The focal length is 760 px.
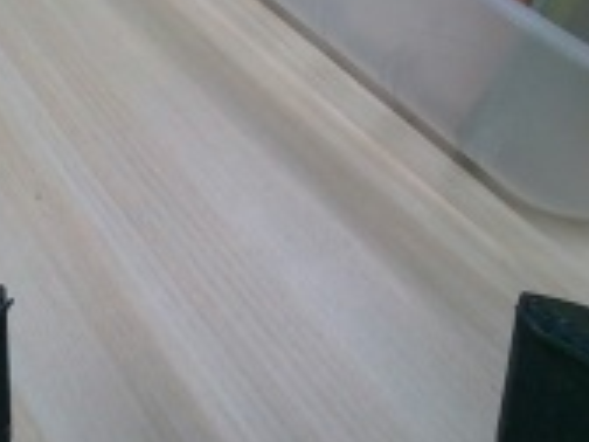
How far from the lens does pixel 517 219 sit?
0.178 metres

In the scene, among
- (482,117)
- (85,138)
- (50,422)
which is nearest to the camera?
(50,422)

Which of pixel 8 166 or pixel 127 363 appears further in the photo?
pixel 8 166

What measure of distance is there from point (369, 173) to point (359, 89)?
27 mm

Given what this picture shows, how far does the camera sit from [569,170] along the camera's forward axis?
157 millimetres

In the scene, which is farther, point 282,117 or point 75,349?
point 282,117

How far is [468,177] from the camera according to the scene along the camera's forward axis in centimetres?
18.4

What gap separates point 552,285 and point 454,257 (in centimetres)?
2.0

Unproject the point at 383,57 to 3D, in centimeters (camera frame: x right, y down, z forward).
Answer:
(1.9, -3.7, 18.2)

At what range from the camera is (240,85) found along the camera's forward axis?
0.199 meters

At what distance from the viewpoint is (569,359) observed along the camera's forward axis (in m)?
0.088

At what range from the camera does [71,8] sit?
0.708 ft

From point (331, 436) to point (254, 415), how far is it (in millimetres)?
15

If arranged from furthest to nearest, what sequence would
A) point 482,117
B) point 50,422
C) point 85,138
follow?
point 85,138 > point 482,117 > point 50,422

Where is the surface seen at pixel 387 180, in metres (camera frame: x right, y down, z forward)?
(0.021, -0.009, 0.183)

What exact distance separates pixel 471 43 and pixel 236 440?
8.8 cm

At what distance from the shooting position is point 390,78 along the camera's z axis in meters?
0.187

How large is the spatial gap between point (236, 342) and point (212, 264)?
0.020 metres

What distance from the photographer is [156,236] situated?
0.171m

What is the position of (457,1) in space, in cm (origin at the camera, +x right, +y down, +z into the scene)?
(2.9, -4.0, 15.0)

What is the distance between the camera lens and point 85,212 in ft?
0.573

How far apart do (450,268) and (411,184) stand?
24 mm

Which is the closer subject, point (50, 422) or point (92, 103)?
point (50, 422)
